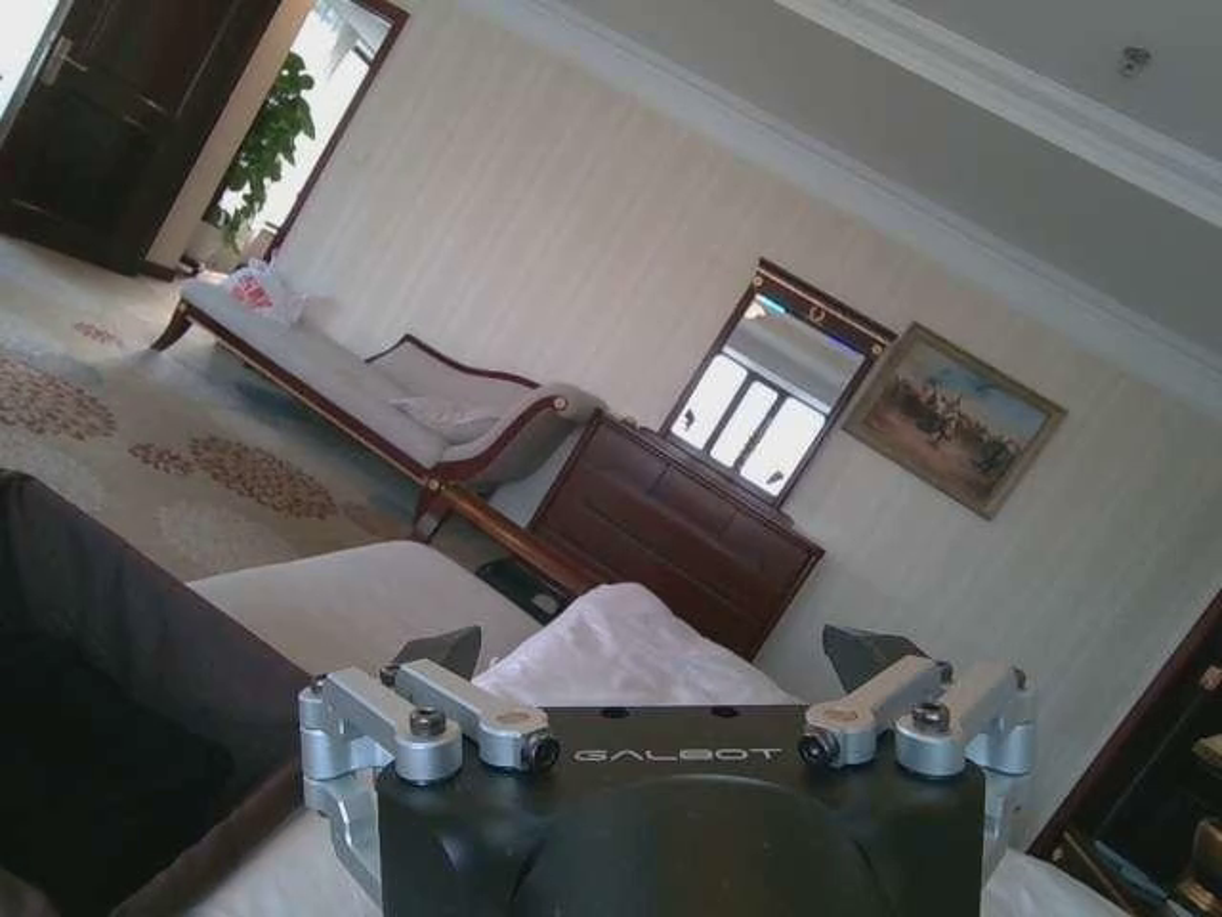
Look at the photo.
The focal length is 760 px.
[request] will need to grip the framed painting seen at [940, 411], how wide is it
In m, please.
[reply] 0.78 m
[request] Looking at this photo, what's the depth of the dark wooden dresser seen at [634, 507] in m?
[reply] 3.23 m
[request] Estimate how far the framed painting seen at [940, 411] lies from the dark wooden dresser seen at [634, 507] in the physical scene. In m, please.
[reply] 1.47 m
